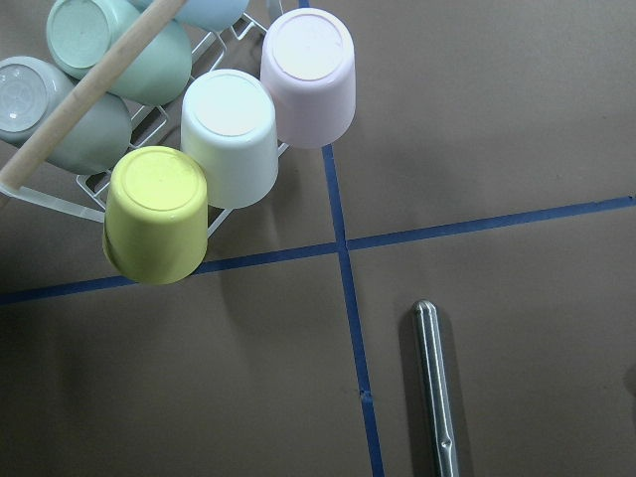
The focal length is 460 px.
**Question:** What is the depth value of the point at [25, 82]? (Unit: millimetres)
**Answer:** 292 mm.

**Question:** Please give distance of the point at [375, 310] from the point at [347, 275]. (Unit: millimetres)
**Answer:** 40 mm.

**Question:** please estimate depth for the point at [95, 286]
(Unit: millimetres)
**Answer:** 434 mm.

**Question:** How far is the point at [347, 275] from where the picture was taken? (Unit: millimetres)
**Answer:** 422 mm.

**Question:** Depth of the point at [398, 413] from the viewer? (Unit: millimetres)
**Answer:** 406 mm.

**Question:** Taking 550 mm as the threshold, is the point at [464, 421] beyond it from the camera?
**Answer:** No.

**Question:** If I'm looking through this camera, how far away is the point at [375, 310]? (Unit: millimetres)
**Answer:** 417 mm.

